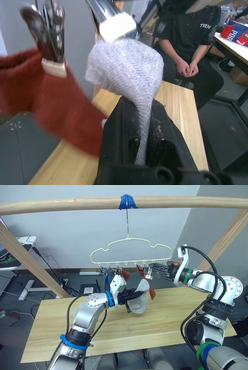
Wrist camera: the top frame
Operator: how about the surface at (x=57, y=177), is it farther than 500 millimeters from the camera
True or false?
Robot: False.
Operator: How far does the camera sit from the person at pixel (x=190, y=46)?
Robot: 960 millimeters.
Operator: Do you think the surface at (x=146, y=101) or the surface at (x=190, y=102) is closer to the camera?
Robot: The surface at (x=146, y=101).
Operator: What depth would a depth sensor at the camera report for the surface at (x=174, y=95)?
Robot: 513 millimeters.
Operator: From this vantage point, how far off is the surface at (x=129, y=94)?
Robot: 74 millimeters.
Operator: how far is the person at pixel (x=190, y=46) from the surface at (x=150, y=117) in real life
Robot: 1027 millimeters.
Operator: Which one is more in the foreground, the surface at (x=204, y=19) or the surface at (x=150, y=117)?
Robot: The surface at (x=150, y=117).
